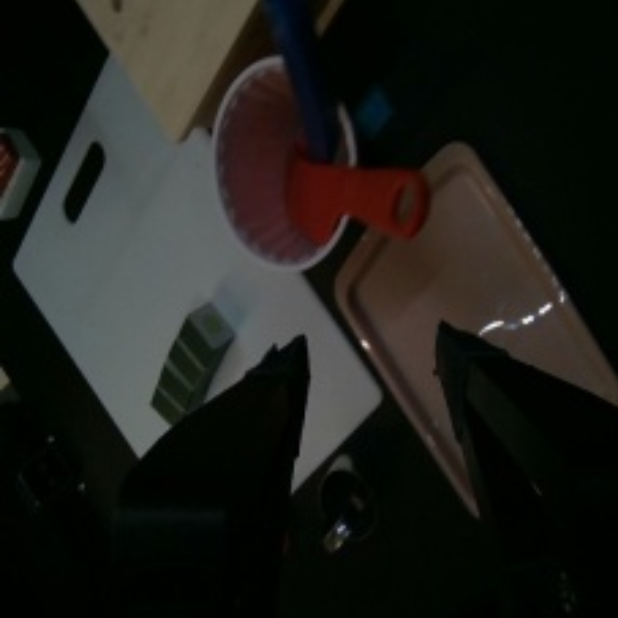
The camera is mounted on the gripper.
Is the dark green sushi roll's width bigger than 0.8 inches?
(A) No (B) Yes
(B) Yes
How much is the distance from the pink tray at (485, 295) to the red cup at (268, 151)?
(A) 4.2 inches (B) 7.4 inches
(B) 7.4 inches
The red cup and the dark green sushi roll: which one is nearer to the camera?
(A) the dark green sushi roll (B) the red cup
(B) the red cup
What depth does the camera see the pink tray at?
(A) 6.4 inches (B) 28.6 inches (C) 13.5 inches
(C) 13.5 inches
